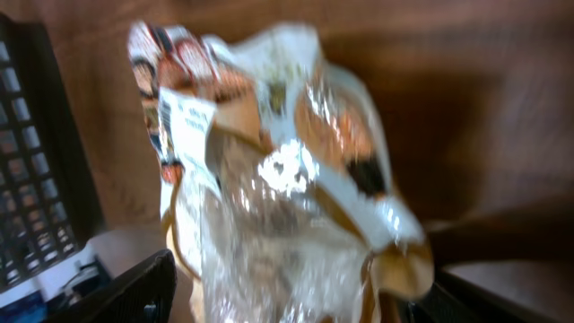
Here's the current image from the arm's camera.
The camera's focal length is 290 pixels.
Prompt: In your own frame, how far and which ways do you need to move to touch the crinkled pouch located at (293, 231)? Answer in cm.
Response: 0.3 cm to the right, 0.8 cm up and 0.8 cm forward

